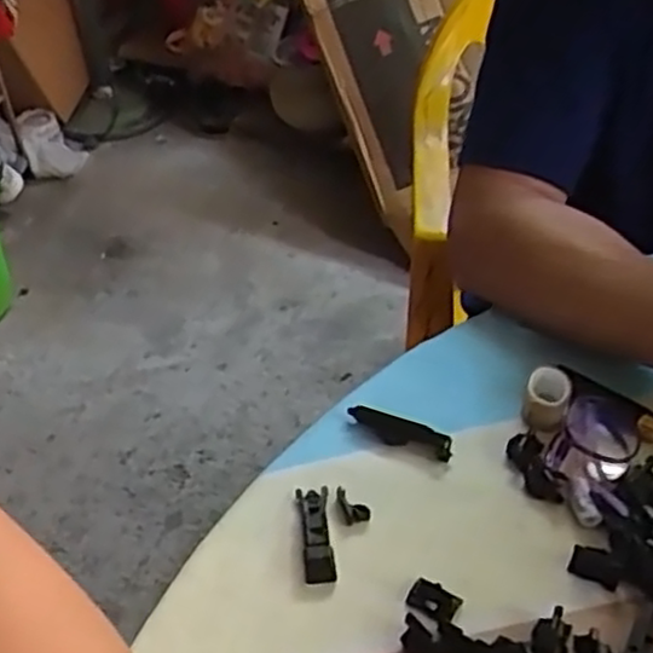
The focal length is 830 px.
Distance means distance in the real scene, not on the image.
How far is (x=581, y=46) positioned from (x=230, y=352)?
3.965ft

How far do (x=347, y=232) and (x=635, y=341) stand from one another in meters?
1.707

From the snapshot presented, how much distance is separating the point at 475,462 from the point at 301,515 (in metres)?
0.120

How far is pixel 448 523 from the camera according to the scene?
51.3 centimetres

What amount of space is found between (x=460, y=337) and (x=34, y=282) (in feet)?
5.248

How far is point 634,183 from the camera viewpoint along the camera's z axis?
882mm

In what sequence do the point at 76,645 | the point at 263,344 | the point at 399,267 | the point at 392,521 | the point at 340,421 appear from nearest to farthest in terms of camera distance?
the point at 76,645 < the point at 392,521 < the point at 340,421 < the point at 263,344 < the point at 399,267

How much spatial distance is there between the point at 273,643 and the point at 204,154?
223.8cm

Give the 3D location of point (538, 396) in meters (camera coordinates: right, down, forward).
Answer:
(0.141, 0.047, 0.560)

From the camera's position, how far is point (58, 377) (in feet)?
5.934

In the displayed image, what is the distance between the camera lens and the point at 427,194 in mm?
1228

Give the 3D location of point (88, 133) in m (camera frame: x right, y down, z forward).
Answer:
(-0.783, -0.635, 2.720)

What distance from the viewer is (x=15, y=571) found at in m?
0.287

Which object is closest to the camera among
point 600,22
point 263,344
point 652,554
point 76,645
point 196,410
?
point 76,645

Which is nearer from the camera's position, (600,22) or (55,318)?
(600,22)

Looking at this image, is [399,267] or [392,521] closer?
[392,521]

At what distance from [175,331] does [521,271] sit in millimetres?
1358

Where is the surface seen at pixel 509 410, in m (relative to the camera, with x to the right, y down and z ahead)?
(0.127, 0.058, 0.581)

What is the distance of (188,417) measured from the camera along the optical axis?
169.3cm

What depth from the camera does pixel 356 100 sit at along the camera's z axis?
2.094 meters

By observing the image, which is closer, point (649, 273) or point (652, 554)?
point (652, 554)

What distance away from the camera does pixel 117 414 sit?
1.719 m

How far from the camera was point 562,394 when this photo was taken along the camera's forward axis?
562 millimetres
